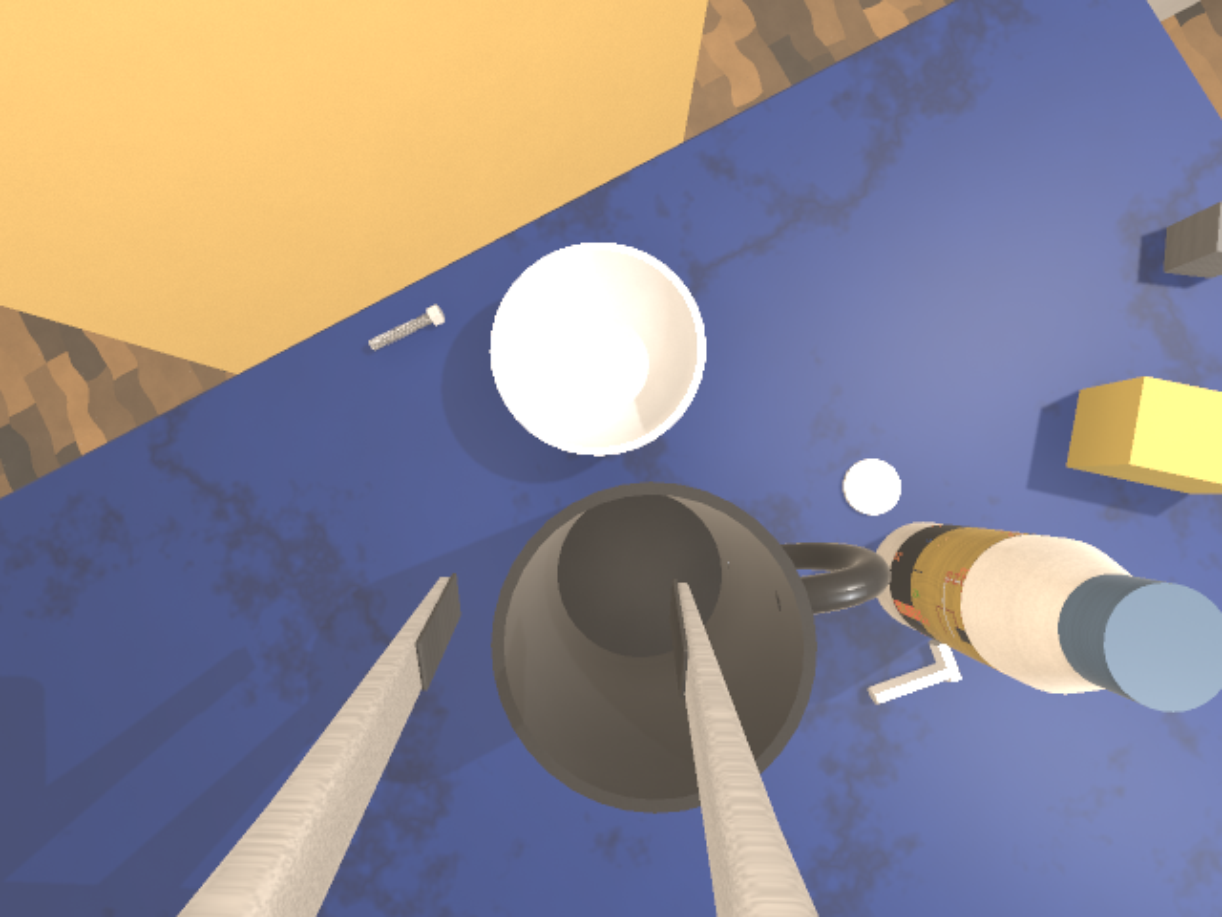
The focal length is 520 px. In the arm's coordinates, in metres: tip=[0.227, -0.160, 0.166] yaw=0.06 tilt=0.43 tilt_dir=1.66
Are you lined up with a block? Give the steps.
Block: at (1150, 434)
Where the gripper would land: (595, 538)
Gap right in the image ≈ 0.209 m
Gap up in the image ≈ 0.047 m
Image right, in the arm's axes = (cos(yaw), sin(yaw)) = (cos(0.06), sin(0.06)) = (0.998, 0.060)
Image up, in the arm's axes = (-sin(yaw), cos(yaw)) = (-0.060, 0.998)
Move = gap right · image right + gap up · image up = 0.209 · (0.998, 0.060) + 0.047 · (-0.060, 0.998) = (0.206, 0.059) m
Goal = tip + move = (0.227, -0.160) + (0.206, 0.059) = (0.433, -0.101) m
Distance to move = √(0.206² + 0.059²) = 0.214 m
Lined up (within 0.02 m)? 0.214 ≥ 0.02, so no
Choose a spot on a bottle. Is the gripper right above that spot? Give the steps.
Bottle: at (1054, 614)
Where the gripper would land: (595, 538)
Gap right in the image ≈ 0.127 m
Gap up in the image ≈ -0.009 m
Image right, in the arm's axes = (cos(yaw), sin(yaw)) = (cos(0.06), sin(0.06)) = (0.998, 0.060)
Image up, in the arm's axes = (-sin(yaw), cos(yaw)) = (-0.060, 0.998)
Move = gap right · image right + gap up · image up = 0.127 · (0.998, 0.060) + (-0.009) · (-0.060, 0.998) = (0.127, -0.001) m
Goal = tip + move = (0.227, -0.160) + (0.127, -0.001) = (0.354, -0.161) m
Distance to move = √(0.127² + (-0.001)²) = 0.127 m
Lined up (within 0.02 m)? 0.127 ≥ 0.02, so no
